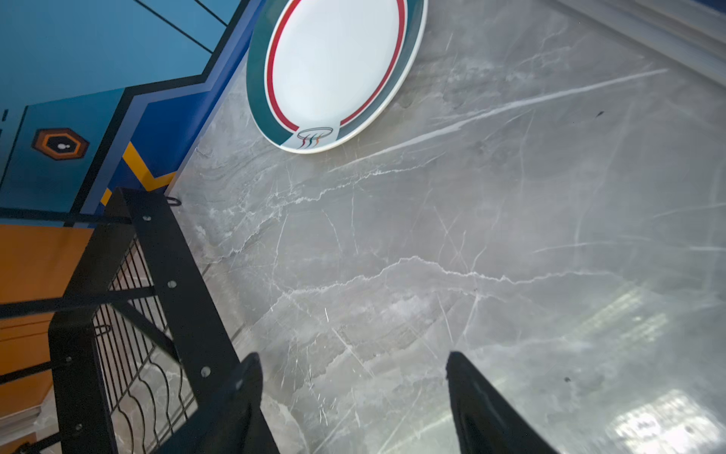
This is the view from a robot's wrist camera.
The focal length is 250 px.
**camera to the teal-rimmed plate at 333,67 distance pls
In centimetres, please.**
~26.0 centimetres

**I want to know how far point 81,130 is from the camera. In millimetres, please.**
~314 millimetres

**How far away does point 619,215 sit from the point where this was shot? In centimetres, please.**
~15.3 centimetres

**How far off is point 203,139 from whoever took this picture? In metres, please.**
~0.359 metres

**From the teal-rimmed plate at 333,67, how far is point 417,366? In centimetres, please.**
~26.9 centimetres

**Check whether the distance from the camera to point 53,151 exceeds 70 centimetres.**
No

